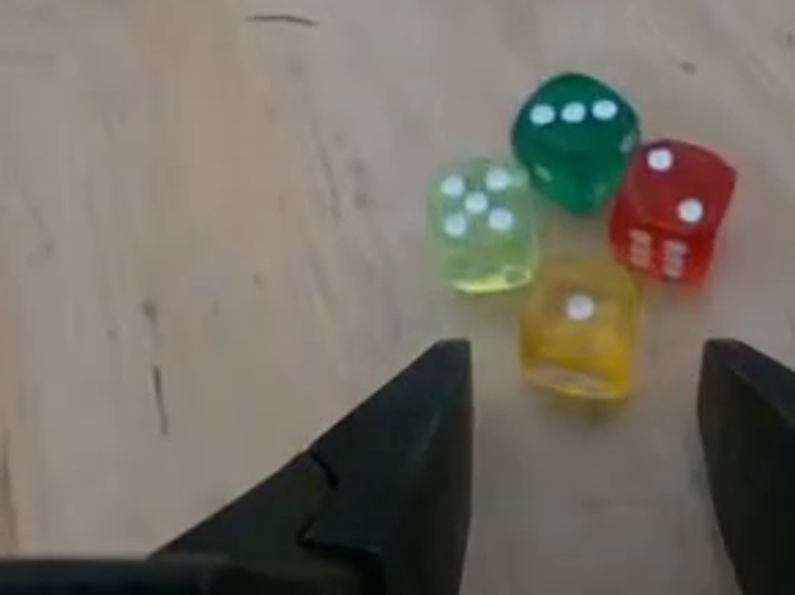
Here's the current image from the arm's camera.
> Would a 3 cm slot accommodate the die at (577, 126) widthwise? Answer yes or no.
yes
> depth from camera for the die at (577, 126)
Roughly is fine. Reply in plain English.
The estimated depth of the die at (577, 126) from the camera is 12 cm.
